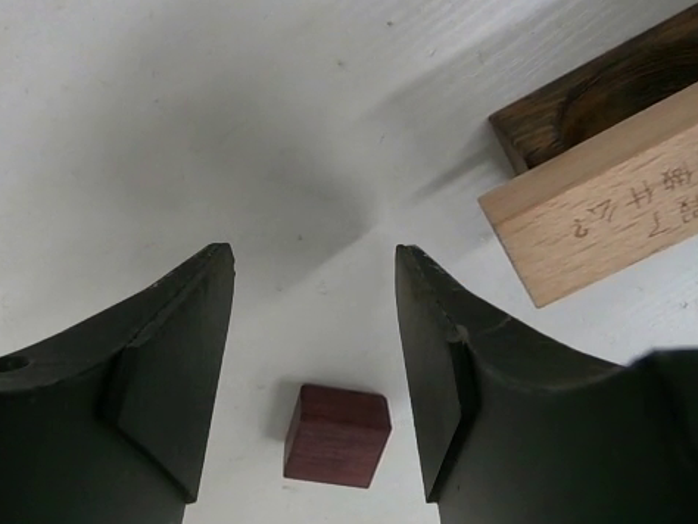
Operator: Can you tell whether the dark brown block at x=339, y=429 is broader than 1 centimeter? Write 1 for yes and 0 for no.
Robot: 1
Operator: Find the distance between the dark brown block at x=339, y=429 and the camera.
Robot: 17.9 centimeters
